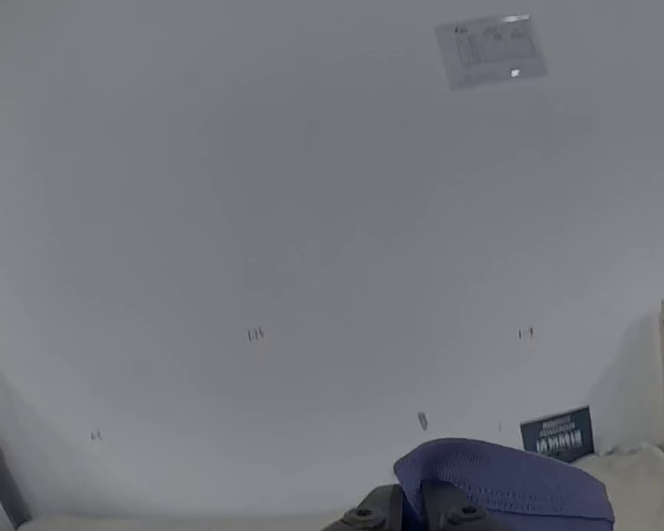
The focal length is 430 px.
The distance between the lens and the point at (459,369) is 915mm.
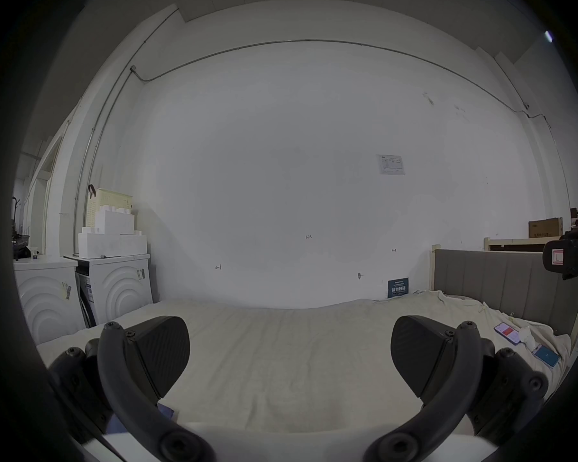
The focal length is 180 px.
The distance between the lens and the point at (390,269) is 1142mm.
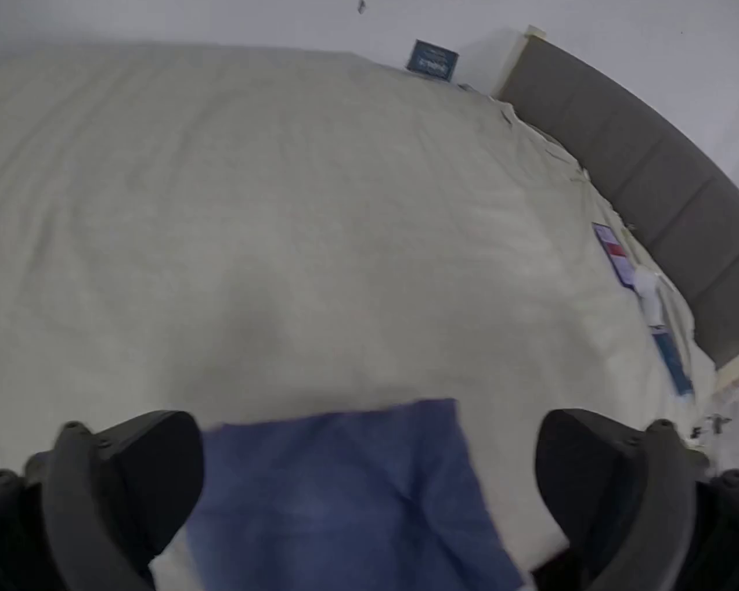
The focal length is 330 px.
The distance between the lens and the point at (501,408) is 312mm.
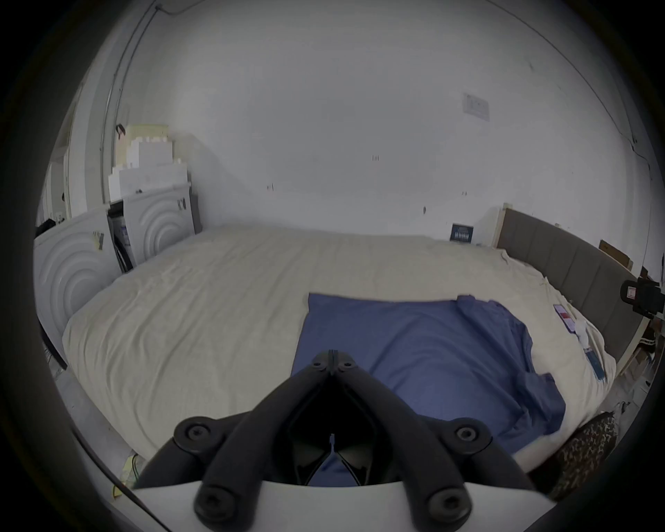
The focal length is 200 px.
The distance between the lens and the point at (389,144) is 975mm.
